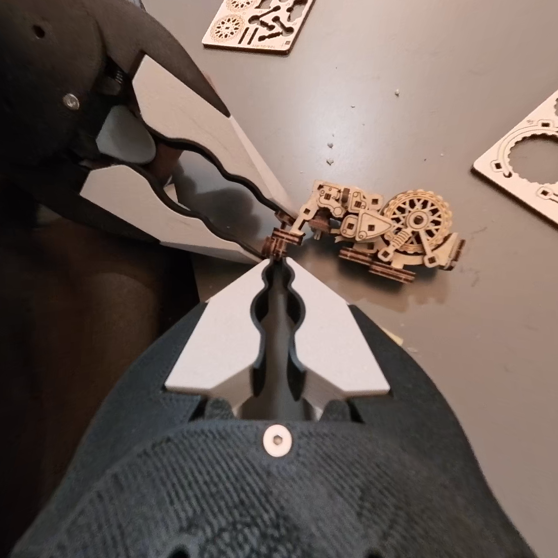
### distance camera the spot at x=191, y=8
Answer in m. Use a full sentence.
The spot at x=191, y=8 is at a depth of 0.239 meters.

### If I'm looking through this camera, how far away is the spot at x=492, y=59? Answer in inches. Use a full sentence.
Looking through the camera, the spot at x=492, y=59 is about 6.3 inches away.

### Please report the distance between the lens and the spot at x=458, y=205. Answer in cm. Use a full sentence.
Relative to the camera, the spot at x=458, y=205 sits at a depth of 14.3 centimeters.

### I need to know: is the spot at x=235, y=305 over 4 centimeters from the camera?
Yes

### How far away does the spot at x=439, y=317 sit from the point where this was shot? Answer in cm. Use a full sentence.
Along the camera's viewing axis, the spot at x=439, y=317 is 13.1 centimeters out.

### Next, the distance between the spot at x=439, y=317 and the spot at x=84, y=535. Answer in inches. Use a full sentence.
The Euclidean distance from the spot at x=439, y=317 to the spot at x=84, y=535 measures 6.1 inches.

